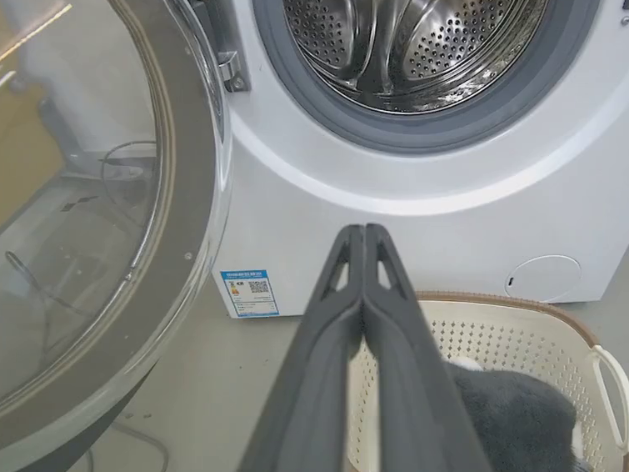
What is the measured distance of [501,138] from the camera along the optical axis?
45.3 centimetres

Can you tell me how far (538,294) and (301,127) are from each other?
0.446 m

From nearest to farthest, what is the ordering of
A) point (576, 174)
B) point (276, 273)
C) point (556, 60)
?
point (556, 60) < point (576, 174) < point (276, 273)

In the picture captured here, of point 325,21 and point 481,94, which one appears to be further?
point 325,21

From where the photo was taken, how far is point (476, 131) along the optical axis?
449 mm

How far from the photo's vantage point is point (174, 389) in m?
0.653

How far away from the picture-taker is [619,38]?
36.3cm

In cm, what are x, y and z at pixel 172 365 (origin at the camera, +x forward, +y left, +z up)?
(68.4, 22.2, -20.4)

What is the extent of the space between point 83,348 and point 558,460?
43.7 centimetres

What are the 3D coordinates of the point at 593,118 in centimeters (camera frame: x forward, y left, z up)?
(41.9, -32.0, 13.6)

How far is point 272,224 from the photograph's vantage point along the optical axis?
54.9cm

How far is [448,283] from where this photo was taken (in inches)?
23.58

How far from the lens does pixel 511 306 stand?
497 mm

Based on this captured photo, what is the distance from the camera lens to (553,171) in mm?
452

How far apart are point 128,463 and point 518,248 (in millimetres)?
602

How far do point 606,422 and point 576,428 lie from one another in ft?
0.108

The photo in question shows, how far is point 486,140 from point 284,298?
1.242ft

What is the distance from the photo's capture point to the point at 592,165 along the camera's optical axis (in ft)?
1.449

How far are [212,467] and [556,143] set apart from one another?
1.958 feet

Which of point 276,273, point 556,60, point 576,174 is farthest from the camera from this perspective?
point 276,273

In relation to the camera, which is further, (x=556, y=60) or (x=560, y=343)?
(x=560, y=343)

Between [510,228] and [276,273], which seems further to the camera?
[276,273]

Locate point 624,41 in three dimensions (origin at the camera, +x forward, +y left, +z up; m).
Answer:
(0.363, -0.318, 0.201)
